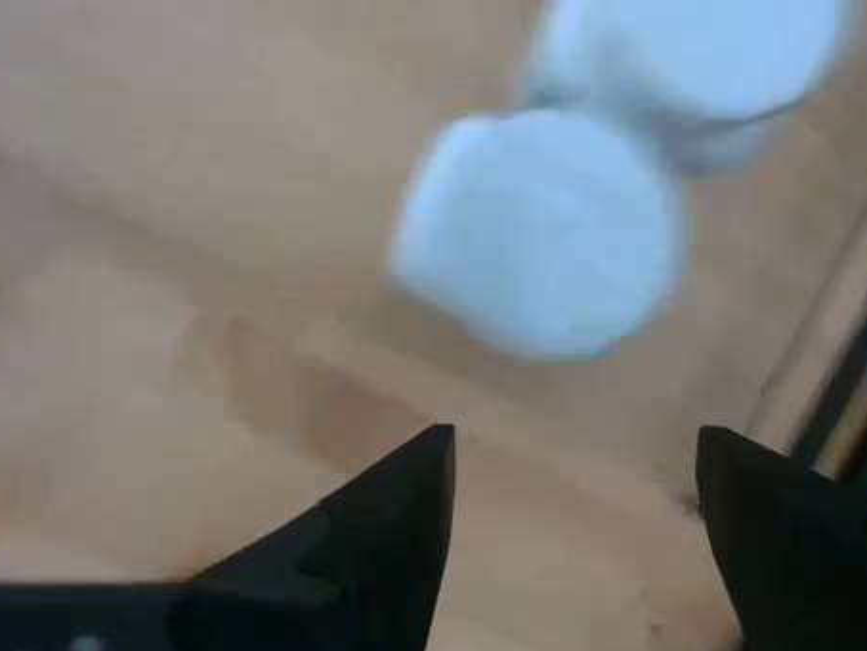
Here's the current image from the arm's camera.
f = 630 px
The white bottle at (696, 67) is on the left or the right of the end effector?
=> That's right.
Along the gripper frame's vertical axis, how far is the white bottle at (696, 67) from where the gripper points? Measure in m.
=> Move 0.063 m up.
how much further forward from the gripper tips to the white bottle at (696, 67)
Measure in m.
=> About 0.012 m along the axis.
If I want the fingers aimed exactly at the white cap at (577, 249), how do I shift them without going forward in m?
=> Shift it 0.003 m left and 0.037 m up.
